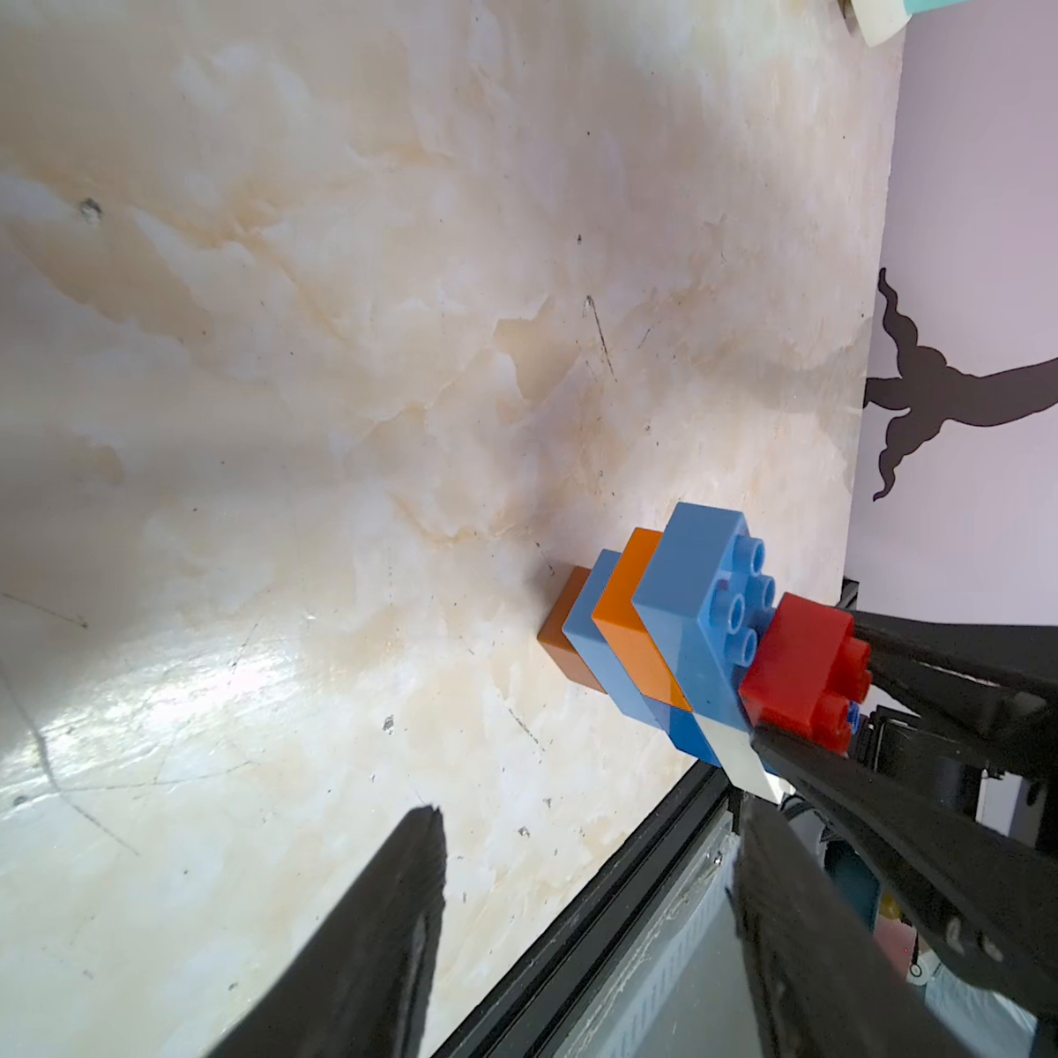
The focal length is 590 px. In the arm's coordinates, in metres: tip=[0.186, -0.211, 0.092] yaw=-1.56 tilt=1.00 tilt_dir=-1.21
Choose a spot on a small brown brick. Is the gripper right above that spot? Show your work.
Small brown brick: pixel (563, 631)
Where the gripper would land: (310, 704)
Offset right in the image ≈ 0.075 m
Offset up in the image ≈ -0.004 m
Image right, in the arm's axes = (cos(yaw), sin(yaw)) = (cos(-1.56), sin(-1.56)) = (0.011, -1.000)
Image up, in the arm's axes = (-sin(yaw), cos(yaw)) = (1.000, 0.011)
Move = offset right * image right + offset up * image up = 0.075 * (0.011, -1.000) + (-0.004) * (1.000, 0.011) = (-0.003, -0.075) m
Target = tip + move = (0.186, -0.211) + (-0.003, -0.075) = (0.183, -0.286) m
Length of the move = sqrt((-0.003)^2 + (-0.075)^2) = 0.075 m
Lined up (within 0.02 m)? 0.075 >= 0.02, so no
